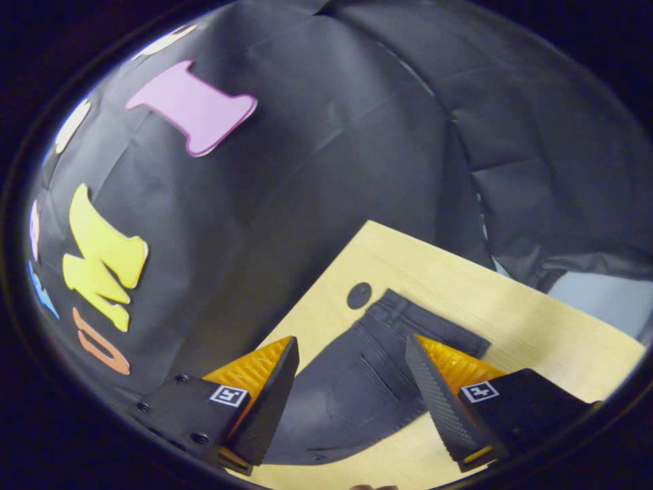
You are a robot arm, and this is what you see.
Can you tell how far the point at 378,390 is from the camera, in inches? Roughly 7.9 in.
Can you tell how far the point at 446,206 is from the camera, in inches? Roughly 22.6 in.
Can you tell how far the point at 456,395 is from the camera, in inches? Roughly 2.2 in.
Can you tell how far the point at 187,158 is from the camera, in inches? Roughly 12.1 in.
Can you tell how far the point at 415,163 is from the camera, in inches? Roughly 18.9 in.
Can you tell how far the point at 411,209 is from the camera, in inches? Roughly 20.8 in.
